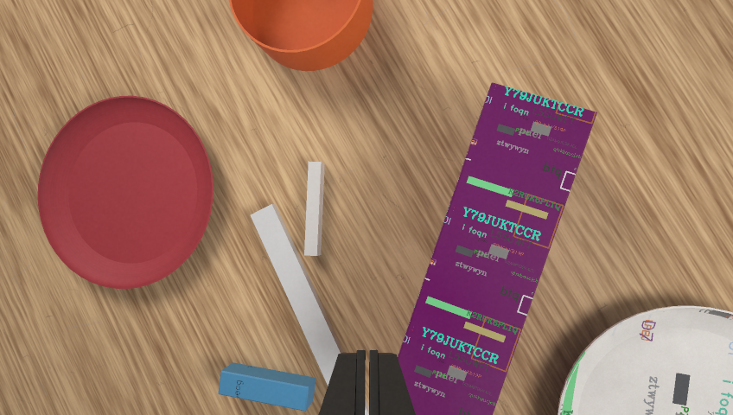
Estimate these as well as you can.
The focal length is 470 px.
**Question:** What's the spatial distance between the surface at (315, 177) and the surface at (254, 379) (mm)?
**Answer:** 132 mm

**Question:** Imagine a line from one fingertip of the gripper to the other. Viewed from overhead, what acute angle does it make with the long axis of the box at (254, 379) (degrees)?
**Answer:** 7 deg

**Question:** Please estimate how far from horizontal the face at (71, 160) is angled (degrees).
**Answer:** 22 deg

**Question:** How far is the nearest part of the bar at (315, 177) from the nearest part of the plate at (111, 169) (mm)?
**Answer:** 63 mm

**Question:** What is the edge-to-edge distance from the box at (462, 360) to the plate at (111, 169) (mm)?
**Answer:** 144 mm

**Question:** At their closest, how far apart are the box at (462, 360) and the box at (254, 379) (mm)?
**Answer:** 49 mm

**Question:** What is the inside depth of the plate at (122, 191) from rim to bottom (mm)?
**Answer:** 9 mm

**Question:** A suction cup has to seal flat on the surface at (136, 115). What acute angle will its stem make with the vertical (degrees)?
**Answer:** 24 deg

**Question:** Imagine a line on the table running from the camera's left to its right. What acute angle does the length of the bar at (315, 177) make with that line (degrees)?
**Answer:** 88 deg

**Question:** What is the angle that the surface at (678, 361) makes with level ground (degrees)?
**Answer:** 0 deg

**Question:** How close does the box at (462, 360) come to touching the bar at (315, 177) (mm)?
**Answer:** 68 mm

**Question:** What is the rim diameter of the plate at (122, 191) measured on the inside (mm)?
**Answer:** 130 mm

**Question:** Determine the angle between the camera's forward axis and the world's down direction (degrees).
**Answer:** 9 deg

